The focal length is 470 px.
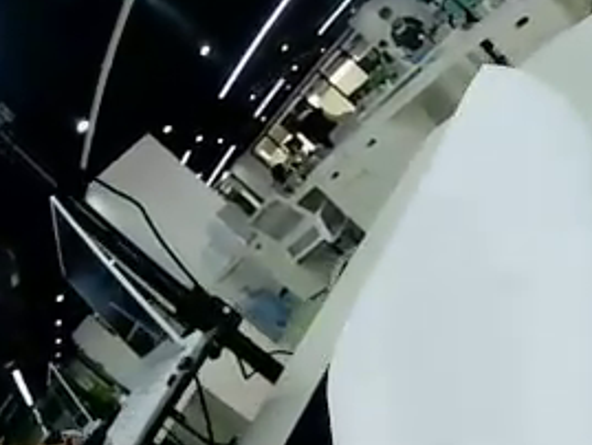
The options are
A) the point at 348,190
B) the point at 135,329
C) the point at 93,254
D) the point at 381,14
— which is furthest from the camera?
the point at 381,14

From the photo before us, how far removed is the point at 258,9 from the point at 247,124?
60.49 inches

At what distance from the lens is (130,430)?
1.685 feet

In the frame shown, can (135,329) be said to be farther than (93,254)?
Yes

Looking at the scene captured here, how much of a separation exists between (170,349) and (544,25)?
2.14 m

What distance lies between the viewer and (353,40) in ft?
18.45

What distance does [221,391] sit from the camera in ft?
6.35

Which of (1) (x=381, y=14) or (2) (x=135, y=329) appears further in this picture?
(1) (x=381, y=14)

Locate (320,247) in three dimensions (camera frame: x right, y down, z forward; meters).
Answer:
(0.177, 0.184, 3.396)

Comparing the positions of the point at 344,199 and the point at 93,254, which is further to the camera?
the point at 344,199

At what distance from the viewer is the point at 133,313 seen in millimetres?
569

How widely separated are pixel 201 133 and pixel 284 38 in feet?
5.31

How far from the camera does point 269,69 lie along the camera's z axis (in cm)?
582.6

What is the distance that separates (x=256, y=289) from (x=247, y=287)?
0.317ft

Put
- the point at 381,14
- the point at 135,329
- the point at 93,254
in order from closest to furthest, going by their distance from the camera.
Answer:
1. the point at 93,254
2. the point at 135,329
3. the point at 381,14

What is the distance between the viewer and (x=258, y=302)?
4084mm

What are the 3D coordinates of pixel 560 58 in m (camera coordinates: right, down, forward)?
(0.443, -0.309, 0.685)

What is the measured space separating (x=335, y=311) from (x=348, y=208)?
240.2cm

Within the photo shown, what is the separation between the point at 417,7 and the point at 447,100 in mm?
2880

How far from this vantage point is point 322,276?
3.54m

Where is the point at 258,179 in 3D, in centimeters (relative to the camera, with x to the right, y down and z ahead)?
(-45.1, -52.5, 561.1)

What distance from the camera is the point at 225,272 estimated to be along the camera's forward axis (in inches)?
173.71

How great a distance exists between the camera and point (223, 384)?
1.96 meters
